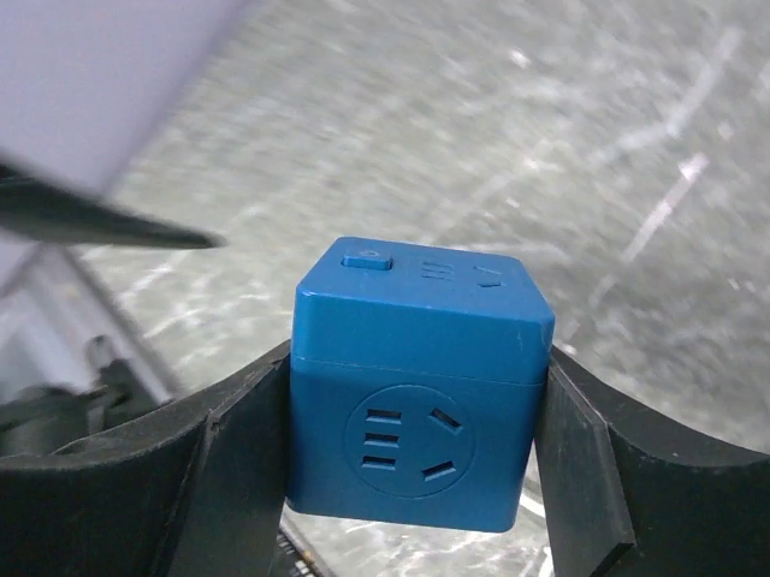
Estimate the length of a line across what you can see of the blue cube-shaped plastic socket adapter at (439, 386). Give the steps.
True size: about 5.6 cm
Edges: (291, 371), (540, 397)
Size in the image = sqrt((540 - 291)^2 + (397 - 371)^2) = 250 px
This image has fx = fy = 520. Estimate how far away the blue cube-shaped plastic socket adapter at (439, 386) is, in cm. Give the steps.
Distance from the camera = focal length * true size / size in the image = 520 * 5.6 / 250 = 11.6 cm
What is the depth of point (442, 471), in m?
0.122
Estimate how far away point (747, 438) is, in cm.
34.1
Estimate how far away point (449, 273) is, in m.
0.136
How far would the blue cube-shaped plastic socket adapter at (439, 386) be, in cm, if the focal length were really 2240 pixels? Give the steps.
Distance from the camera = focal length * true size / size in the image = 2240 * 5.6 / 250 = 50.2 cm
